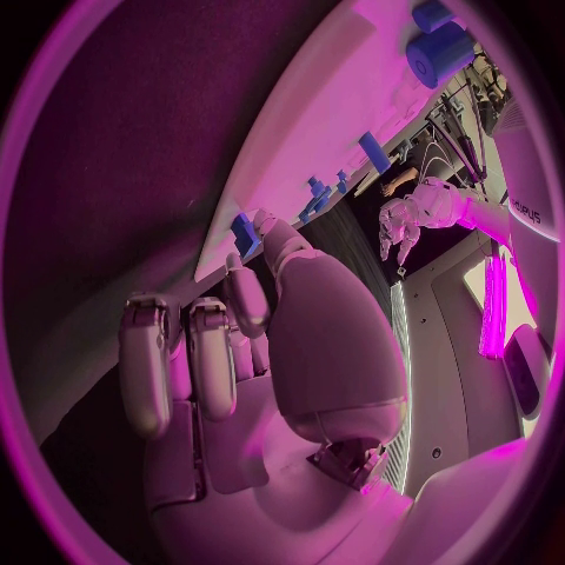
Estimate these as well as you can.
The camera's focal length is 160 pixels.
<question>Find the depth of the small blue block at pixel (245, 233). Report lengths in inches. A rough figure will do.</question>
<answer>The small blue block at pixel (245, 233) sits about 5 inches away.</answer>
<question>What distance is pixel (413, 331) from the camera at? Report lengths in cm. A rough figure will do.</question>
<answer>Pixel (413, 331) sits about 146 centimeters away.</answer>
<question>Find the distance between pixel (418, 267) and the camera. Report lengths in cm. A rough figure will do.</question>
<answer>The camera is 206 centimeters from pixel (418, 267).</answer>
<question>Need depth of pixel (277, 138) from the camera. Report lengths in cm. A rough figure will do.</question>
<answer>About 7 centimeters.</answer>
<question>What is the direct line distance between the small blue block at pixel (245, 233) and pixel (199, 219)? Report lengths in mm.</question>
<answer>roughly 37 millimeters</answer>
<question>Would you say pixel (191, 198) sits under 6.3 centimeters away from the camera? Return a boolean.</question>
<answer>False</answer>
